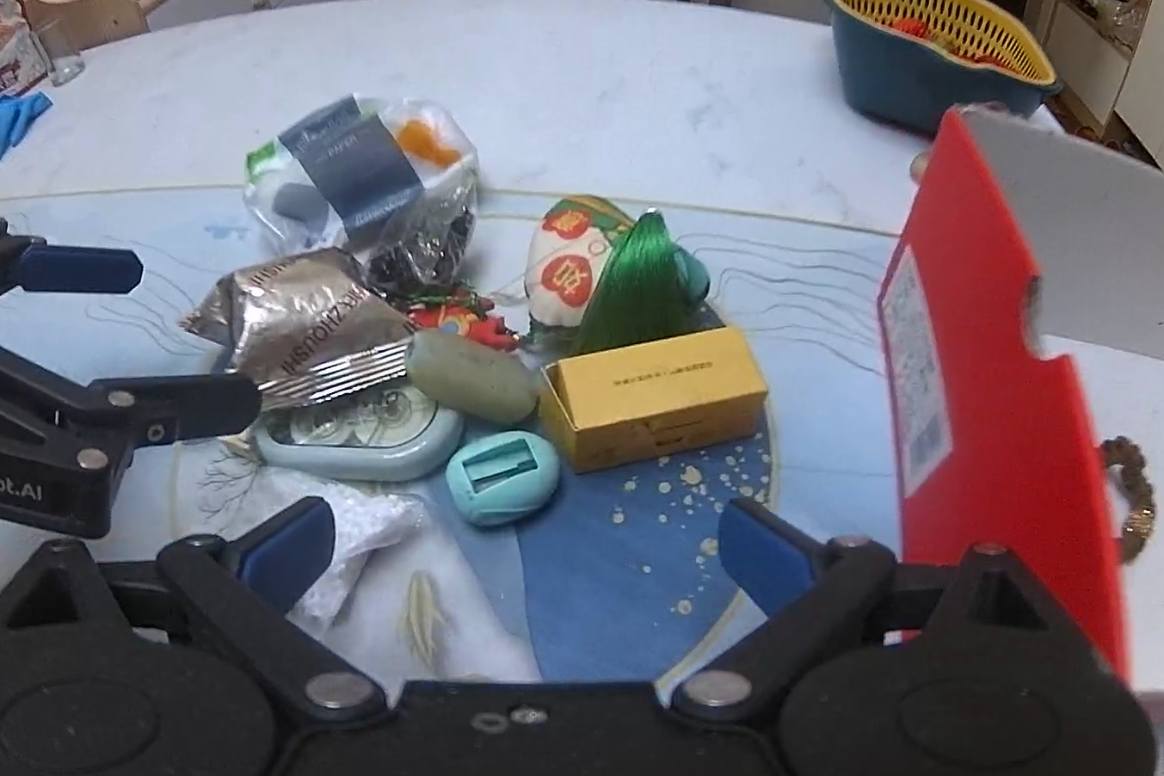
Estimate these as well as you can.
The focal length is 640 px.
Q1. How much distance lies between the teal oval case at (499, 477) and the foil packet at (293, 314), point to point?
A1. 97 mm.

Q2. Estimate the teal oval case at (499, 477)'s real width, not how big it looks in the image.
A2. 39 mm.

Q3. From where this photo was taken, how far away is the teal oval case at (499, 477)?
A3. 218 mm.

